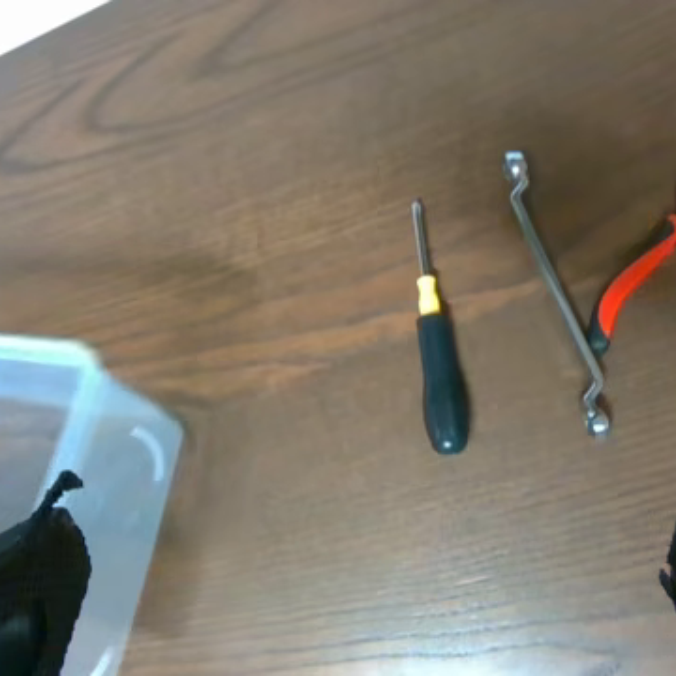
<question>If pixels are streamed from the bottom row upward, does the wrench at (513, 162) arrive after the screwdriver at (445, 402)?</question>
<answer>yes</answer>
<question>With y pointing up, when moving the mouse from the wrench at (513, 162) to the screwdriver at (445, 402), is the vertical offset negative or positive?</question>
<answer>negative</answer>
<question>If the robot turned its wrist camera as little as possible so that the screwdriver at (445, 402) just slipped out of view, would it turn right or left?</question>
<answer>left</answer>
